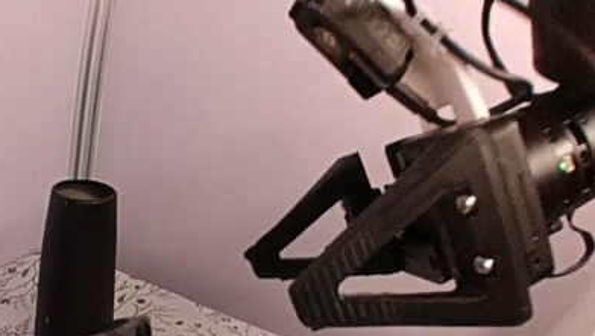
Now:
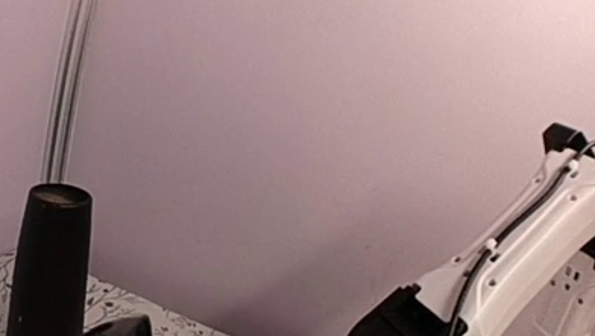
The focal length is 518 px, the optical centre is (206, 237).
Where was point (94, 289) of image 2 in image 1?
[126, 286]
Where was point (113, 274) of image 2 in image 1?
[144, 270]
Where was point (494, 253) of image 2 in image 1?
moved
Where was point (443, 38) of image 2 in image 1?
[476, 15]
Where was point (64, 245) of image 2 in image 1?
[89, 243]
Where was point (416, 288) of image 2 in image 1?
moved
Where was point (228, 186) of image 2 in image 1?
[259, 176]
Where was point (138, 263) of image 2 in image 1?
[170, 258]
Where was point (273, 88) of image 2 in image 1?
[302, 73]
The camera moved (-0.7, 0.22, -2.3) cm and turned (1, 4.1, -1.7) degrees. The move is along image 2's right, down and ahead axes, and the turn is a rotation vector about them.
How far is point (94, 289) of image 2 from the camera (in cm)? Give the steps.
Same point in image 1: (126, 286)
Lens distortion: small
With the camera's turn undone = (126, 286) rotated by (-1, -4.1, 1.7) degrees = (86, 293)
Shift in x = 86 - 94 = -8 px, too small to triangulate
Depth by eye: about 80.9 cm
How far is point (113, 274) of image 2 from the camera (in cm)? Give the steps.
Same point in image 1: (144, 270)
Lens distortion: small
With the camera's turn undone = (144, 270) rotated by (-1, -4.1, 1.7) degrees = (105, 277)
Shift in x = 105 - 113 = -8 px, too small to triangulate
Depth by eye: about 90.1 cm
